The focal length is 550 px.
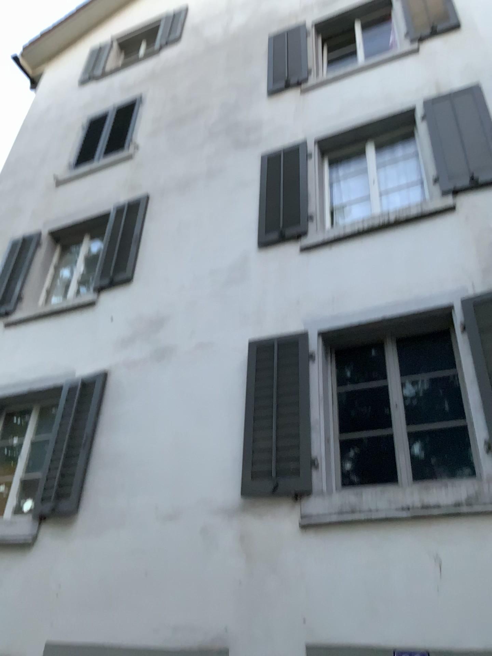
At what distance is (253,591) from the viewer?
3.76m

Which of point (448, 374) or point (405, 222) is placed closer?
point (448, 374)

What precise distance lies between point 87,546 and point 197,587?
3.81ft

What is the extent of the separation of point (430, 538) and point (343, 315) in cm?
191

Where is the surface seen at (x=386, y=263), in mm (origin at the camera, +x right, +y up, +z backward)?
(1238, 501, -4797)

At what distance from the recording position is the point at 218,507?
13.9 ft

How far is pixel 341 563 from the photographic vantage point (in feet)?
11.8

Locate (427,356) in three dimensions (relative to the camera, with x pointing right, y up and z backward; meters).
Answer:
(1.44, -0.27, -4.34)

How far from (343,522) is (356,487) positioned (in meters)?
0.35

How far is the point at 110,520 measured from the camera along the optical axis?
4664 millimetres

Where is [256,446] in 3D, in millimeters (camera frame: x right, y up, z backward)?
(88, -970, -4285)

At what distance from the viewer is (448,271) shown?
4.47m

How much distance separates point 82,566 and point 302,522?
6.38ft

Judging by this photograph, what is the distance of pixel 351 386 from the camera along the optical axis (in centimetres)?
453

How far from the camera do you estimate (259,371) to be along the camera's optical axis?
4.65m

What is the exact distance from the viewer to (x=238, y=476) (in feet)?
14.0

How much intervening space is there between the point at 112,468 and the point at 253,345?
1.71m

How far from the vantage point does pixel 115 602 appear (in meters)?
4.19

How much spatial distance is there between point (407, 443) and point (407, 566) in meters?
0.90
